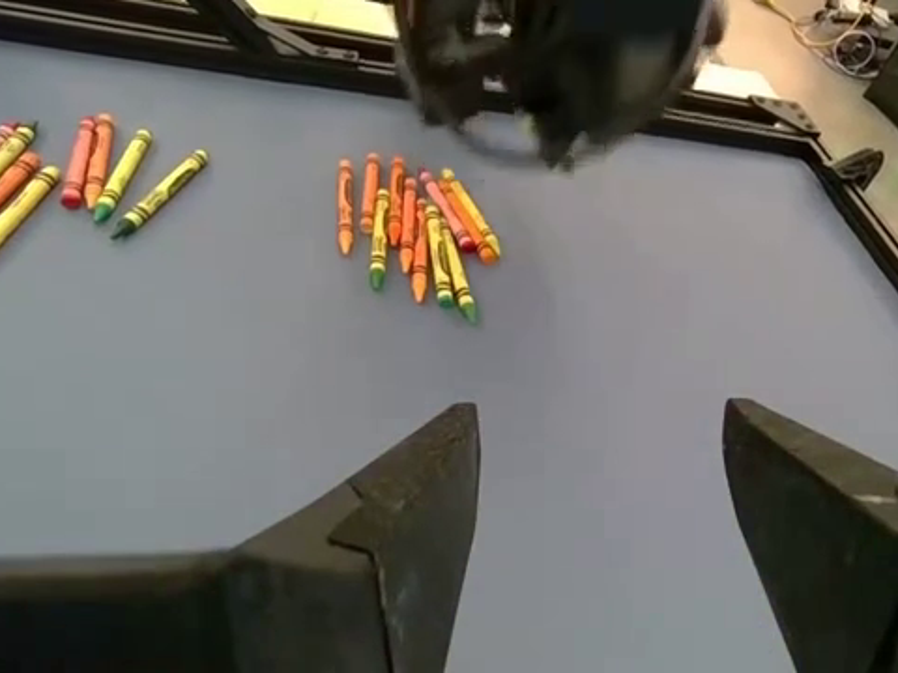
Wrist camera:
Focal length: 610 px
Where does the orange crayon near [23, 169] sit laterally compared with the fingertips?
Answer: 308 millimetres to the left.
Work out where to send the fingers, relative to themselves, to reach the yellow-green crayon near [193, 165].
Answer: 231 millimetres to the left; 20 millimetres up; 297 millimetres forward.
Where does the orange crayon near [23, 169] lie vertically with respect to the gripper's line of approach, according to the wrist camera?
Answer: 22 millimetres up.
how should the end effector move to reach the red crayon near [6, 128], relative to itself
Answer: 332 millimetres to the left; 43 millimetres up; 285 millimetres forward.
